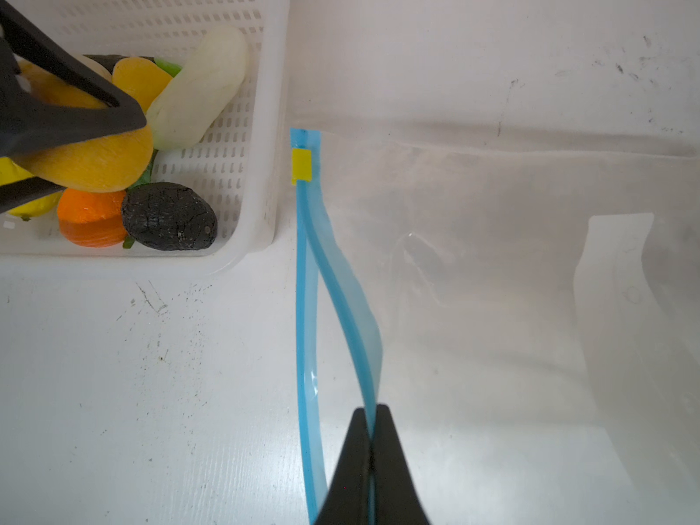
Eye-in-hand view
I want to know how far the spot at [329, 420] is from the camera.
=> roughly 256 mm
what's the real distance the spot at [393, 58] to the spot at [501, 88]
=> roughly 113 mm
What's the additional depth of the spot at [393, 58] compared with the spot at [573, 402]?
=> roughly 80 mm
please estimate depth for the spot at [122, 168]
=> roughly 179 mm
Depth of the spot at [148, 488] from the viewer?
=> roughly 278 mm
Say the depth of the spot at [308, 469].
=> roughly 252 mm
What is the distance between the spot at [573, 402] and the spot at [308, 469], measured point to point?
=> roughly 218 mm
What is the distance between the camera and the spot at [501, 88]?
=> roughly 272 mm
